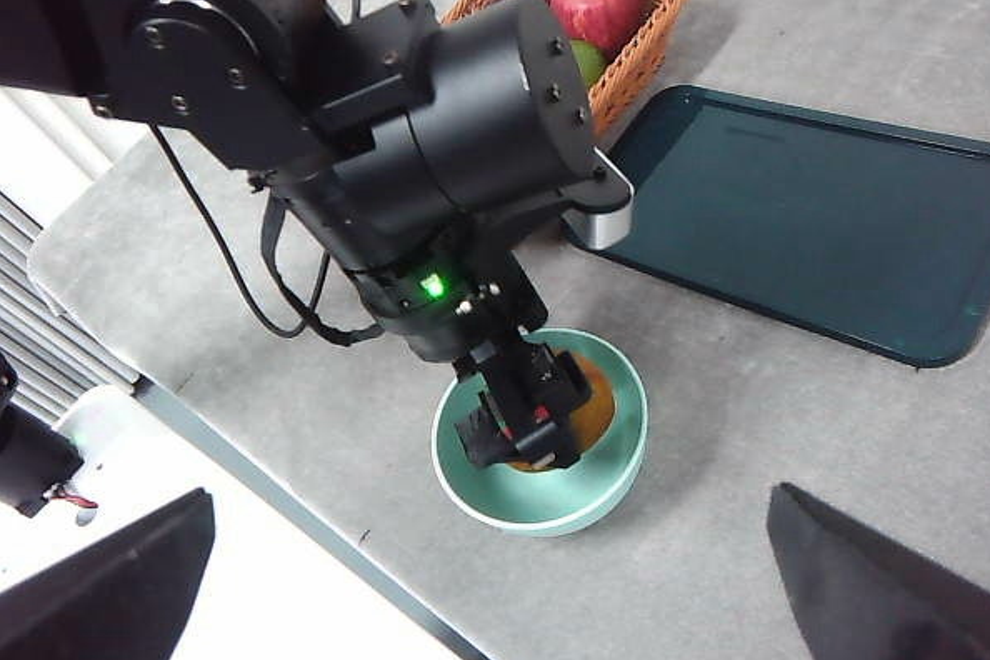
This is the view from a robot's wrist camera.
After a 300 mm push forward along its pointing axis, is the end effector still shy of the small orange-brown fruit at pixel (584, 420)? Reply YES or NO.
NO
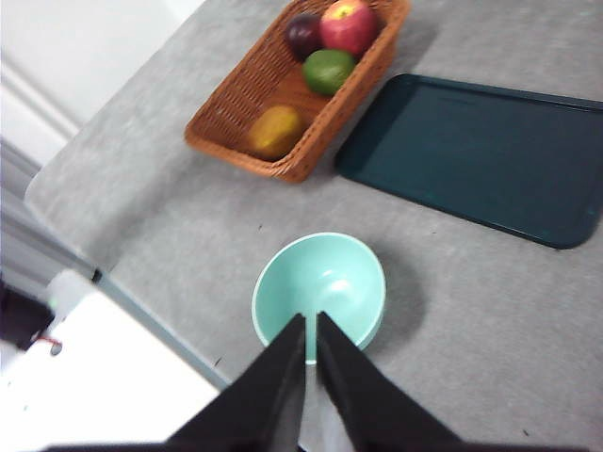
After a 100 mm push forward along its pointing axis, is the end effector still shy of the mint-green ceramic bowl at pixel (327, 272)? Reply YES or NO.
YES
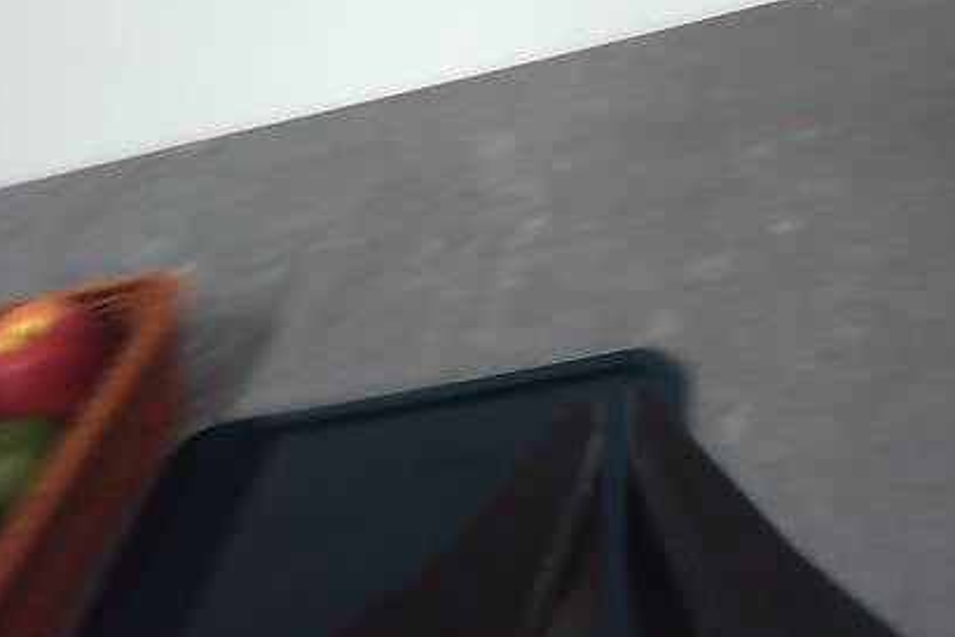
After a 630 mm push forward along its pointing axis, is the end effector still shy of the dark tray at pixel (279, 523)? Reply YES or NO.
NO
